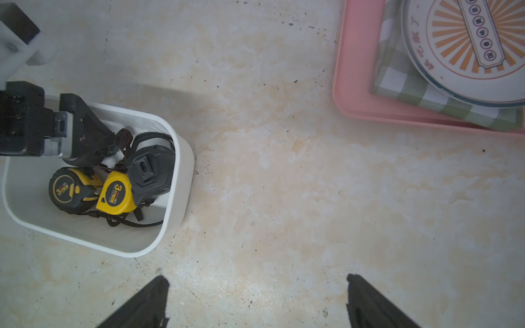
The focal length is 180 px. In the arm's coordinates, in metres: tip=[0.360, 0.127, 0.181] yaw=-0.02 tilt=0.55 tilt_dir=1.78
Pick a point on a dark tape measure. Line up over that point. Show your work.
Dark tape measure: pixel (75, 183)
Going straight down, the gripper lands at: (276, 220)
Offset right in the image: about -0.285 m
Offset up in the image: about 0.047 m
Image right, in the arm's axes = (cos(yaw), sin(yaw)) = (cos(-0.02), sin(-0.02)) = (1.000, -0.020)
Image up, in the arm's axes = (-sin(yaw), cos(yaw)) = (0.020, 1.000)
Move = offset right * image right + offset up * image up = -0.285 * (1.000, -0.020) + 0.047 * (0.020, 1.000) = (-0.284, 0.053) m
New position = tip + move = (0.360, 0.127) + (-0.284, 0.053) = (0.076, 0.180) m
Distance to move = sqrt((-0.284)^2 + 0.053^2) = 0.289 m
Lined up before moving (within 0.02 m)? 0.289 >= 0.02, so no
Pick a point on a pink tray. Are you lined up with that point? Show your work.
Pink tray: pixel (356, 103)
Going straight down, the gripper lands at: (276, 220)
Offset right in the image: about 0.110 m
Offset up in the image: about 0.154 m
Image right, in the arm's axes = (cos(yaw), sin(yaw)) = (cos(-0.02), sin(-0.02)) = (1.000, -0.020)
Image up, in the arm's axes = (-sin(yaw), cos(yaw)) = (0.020, 1.000)
Move = offset right * image right + offset up * image up = 0.110 * (1.000, -0.020) + 0.154 * (0.020, 1.000) = (0.113, 0.152) m
New position = tip + move = (0.360, 0.127) + (0.113, 0.152) = (0.473, 0.279) m
Distance to move = sqrt(0.113^2 + 0.152^2) = 0.189 m
Lined up (within 0.02 m)? 0.189 >= 0.02, so no
